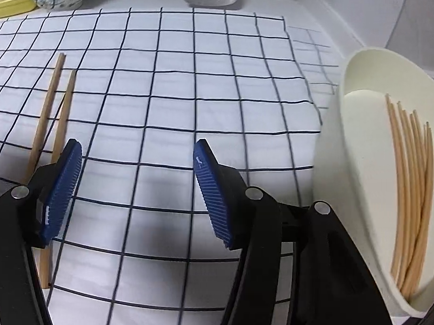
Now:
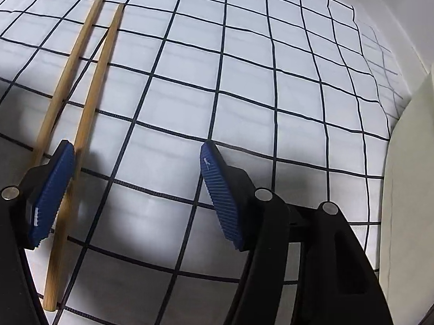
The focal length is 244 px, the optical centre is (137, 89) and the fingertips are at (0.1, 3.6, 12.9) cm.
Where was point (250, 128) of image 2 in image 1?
[175, 150]
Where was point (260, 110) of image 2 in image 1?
[182, 135]
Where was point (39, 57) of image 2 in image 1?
[19, 121]
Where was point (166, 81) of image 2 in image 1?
[109, 126]
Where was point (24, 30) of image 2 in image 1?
[6, 101]
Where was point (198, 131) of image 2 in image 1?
[133, 158]
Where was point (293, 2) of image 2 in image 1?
[219, 32]
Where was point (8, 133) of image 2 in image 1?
[6, 177]
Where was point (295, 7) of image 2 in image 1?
[221, 36]
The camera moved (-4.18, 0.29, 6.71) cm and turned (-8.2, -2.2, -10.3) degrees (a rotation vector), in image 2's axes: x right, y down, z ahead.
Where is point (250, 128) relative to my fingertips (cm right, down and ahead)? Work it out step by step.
Same point in image 1: (175, 150)
Lens distortion: too large to triangulate
Depth by eye ≈ 14.6 cm
Right of the camera ≈ 7.4 cm
Down from the camera ≈ 2.5 cm
From the fingertips = (right, down, depth) - fingertips = (7.4, 2.5, 14.6) - (0.1, 3.6, 12.9) = (7.3, -1.1, 1.7) cm
Between the fingers? no
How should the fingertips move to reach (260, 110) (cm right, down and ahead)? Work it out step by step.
Same point in image 1: (182, 135)
Lens distortion: too large to triangulate
Depth by eye ≈ 15.4 cm
Right of the camera ≈ 8.6 cm
Down from the camera ≈ 1.5 cm
From the fingertips = (right, down, depth) - fingertips = (8.6, 1.5, 15.4) - (0.1, 3.6, 12.9) = (8.5, -2.1, 2.5) cm
Between the fingers? no
